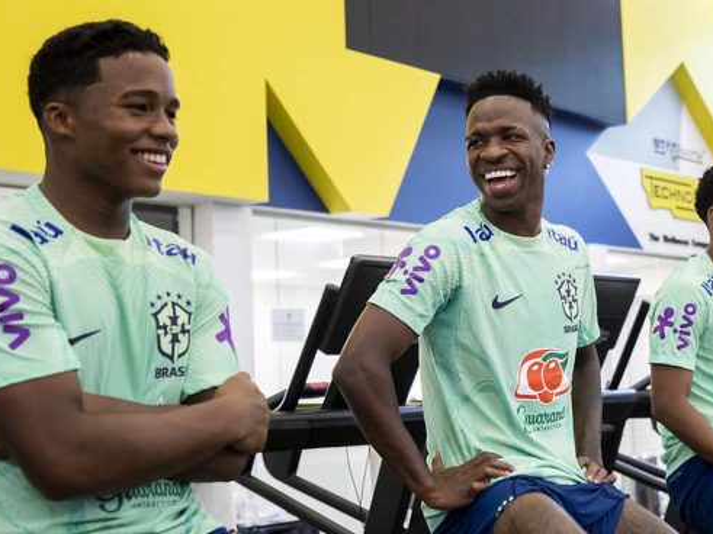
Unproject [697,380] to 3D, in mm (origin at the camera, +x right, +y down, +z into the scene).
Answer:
(1067, 356, 3299)

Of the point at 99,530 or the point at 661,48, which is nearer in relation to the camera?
the point at 99,530

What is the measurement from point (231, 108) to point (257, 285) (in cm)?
122

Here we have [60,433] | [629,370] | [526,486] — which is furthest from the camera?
[629,370]

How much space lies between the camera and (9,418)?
1.52m

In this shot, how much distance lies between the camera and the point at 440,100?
304 inches

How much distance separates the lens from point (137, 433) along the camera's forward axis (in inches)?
61.5

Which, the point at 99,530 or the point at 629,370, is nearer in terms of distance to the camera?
the point at 99,530

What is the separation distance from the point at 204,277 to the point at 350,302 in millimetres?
915

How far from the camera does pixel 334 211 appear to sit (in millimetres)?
6788

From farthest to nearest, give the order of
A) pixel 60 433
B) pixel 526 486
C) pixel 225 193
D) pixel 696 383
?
pixel 225 193, pixel 696 383, pixel 526 486, pixel 60 433

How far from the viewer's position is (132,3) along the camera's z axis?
5.61 m

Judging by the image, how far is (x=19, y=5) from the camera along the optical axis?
5184 millimetres

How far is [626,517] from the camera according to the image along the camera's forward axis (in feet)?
7.25

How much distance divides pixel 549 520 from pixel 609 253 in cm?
762

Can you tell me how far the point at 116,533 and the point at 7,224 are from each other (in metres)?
0.51

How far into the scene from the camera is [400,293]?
86.3 inches

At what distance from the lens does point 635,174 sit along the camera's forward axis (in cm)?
947

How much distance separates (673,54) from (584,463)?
8364 millimetres

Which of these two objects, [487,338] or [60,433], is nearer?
[60,433]

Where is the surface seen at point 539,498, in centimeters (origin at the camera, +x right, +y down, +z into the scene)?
(36, 46, 209)

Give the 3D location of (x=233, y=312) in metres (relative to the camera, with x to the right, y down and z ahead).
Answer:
(-0.72, 0.27, 6.20)

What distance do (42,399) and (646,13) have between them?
913 cm
